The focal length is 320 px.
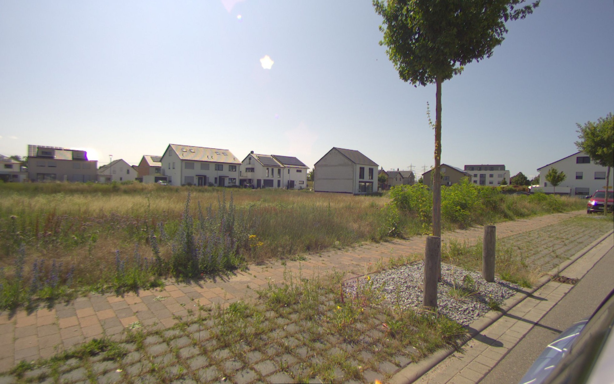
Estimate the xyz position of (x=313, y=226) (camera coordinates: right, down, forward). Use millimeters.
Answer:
(239, 849, 7378)

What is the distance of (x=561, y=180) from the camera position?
51384mm

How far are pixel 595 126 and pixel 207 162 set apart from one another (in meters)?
63.9

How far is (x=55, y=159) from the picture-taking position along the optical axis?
79406 mm

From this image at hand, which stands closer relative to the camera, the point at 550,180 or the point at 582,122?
the point at 582,122

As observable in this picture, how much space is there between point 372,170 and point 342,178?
7.15m

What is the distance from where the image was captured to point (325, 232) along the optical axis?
741cm

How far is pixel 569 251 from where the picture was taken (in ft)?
25.1

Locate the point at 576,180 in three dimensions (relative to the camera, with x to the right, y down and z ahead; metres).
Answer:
(51.48, -1.52, 59.68)

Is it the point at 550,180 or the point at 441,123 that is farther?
the point at 550,180

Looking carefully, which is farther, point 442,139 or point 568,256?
point 568,256

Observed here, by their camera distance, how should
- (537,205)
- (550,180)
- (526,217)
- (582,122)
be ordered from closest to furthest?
(526,217)
(582,122)
(537,205)
(550,180)

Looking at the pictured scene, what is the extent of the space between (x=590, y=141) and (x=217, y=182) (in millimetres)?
64057

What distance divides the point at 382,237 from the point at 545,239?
16.9 ft

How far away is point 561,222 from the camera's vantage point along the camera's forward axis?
13861mm

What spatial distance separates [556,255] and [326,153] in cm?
6373

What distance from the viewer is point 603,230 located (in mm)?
11826

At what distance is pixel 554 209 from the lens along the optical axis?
68.6ft

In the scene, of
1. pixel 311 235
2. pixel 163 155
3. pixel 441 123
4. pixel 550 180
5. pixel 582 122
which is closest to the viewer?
pixel 441 123

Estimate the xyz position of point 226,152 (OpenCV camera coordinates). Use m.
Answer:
(-18.60, -8.27, 77.09)

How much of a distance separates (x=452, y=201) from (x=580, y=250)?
4.69 metres

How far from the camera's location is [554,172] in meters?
51.5

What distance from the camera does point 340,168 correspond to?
67180 mm
